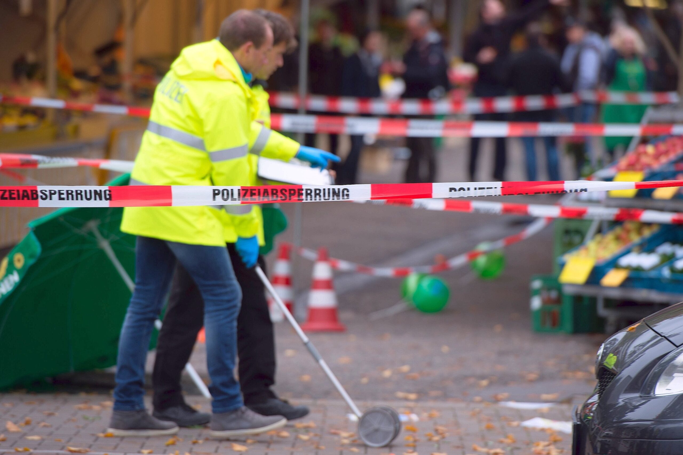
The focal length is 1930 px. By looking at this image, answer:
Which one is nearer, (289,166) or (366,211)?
(289,166)

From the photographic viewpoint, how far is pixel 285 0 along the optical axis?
3272cm

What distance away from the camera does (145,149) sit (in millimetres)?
8820

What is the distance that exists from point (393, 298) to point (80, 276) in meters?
6.97

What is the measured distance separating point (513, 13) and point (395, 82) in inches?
451

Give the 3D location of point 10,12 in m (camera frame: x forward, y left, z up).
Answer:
(19.48, 3.34, 2.17)

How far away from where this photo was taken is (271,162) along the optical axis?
9719mm

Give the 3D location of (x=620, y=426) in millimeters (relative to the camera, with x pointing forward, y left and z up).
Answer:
(6027, -871, -621)

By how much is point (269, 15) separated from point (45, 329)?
86.3 inches

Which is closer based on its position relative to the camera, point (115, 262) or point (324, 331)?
point (115, 262)

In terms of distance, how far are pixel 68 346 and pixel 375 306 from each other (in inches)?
244

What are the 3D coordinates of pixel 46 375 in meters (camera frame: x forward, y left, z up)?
(10.59, 1.62, -0.81)

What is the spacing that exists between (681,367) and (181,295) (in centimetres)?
391

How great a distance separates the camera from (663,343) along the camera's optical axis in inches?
250

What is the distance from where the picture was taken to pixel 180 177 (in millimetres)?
8570

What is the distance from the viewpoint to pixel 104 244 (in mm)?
10102

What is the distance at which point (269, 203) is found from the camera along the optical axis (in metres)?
9.34

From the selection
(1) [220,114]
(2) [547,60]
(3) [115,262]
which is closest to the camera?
(1) [220,114]

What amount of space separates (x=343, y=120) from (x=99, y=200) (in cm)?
988

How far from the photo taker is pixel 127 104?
24.5 meters

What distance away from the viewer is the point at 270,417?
9.38 metres

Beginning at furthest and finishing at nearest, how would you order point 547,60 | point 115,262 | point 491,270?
point 547,60 > point 491,270 > point 115,262

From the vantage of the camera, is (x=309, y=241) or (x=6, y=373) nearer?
(x=6, y=373)
